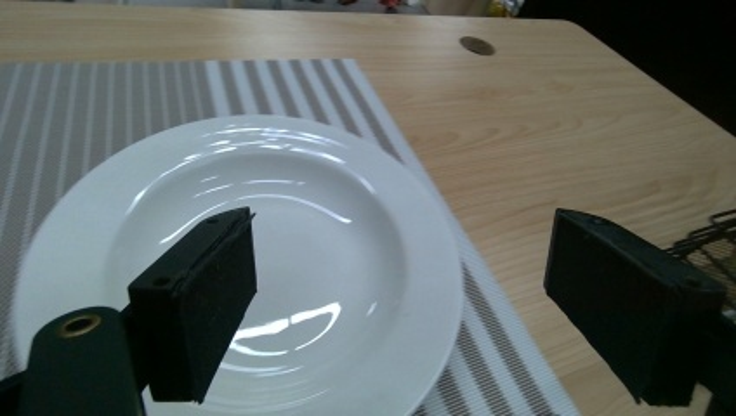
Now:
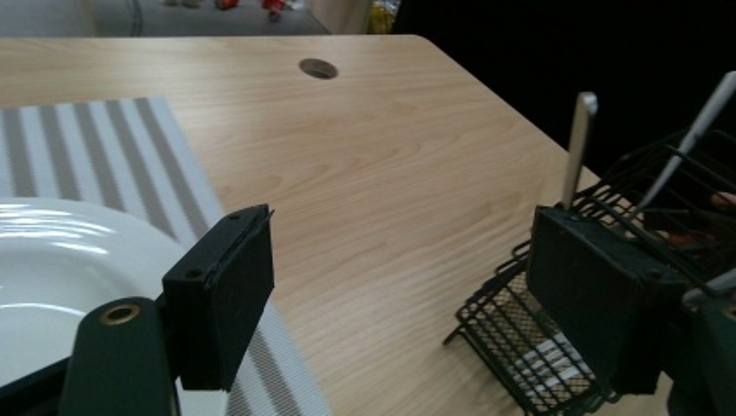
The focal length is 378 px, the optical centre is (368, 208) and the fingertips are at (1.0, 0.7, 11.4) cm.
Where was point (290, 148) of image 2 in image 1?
[462, 111]
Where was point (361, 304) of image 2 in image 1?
[542, 247]
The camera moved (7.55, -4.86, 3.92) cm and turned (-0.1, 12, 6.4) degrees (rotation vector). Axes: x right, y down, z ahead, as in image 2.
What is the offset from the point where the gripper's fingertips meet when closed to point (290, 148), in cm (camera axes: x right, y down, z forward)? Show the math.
Match in image 1: (462, 111)
Lens distortion: small
Without the rotation = (462, 111) rotated by (0.1, -12, -6.4) degrees = (370, 108)
Disparity in x = 370 − 290 = 80 px
Pixels from centre = 370 − 368 = 2 px
Depth = (focal length × move right − pixels from centre × move ahead) / disparity = (378 × 7.55 − 2 × 3.92) / 80 = (2853.9 − 7.84) / 80 = 2846.06 / 80 = 35.6 cm
Right of the camera = (x − centre x) × depth / focal length = (290 − 368) × 35.6 / 378 = -7.3 cm
Down from the camera = (y − centre y) × depth / focal length = (148 − 208) × 35.6 / 378 = -5.7 cm
From the fingertips = (right, down, depth) − fingertips = (-7.3, -5.7, 35.6) − (1.0, 0.7, 11.4) = (-8.3, -6.4, 24.2) cm
If I closed now, would that point be between the fingertips? no
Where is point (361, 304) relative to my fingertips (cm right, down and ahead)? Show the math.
Match in image 1: (542, 247)
Lens distortion: small
Without the rotation = (542, 247) rotated by (0.1, -12, -6.4) degrees = (456, 230)
Disparity in x = 456 − 361 = 95 px
Pixels from centre = 456 − 368 = 88 px
Depth = (focal length × move right − pixels from centre × move ahead) / disparity = (378 × 7.55 − 88 × 3.92) / 95 = (2853.9 − 344.96) / 95 = 2508.94 / 95 = 26.4 cm
Right of the camera = (x − centre x) × depth / focal length = (361 − 368) × 26.4 / 378 = -0.5 cm
Down from the camera = (y − centre y) × depth / focal length = (304 − 208) × 26.4 / 378 = 6.7 cm
From the fingertips = (right, down, depth) − fingertips = (-0.5, 6.7, 26.4) − (1.0, 0.7, 11.4) = (-1.5, 6.0, 15.0) cm
If I closed now, would that point be between the fingertips? no
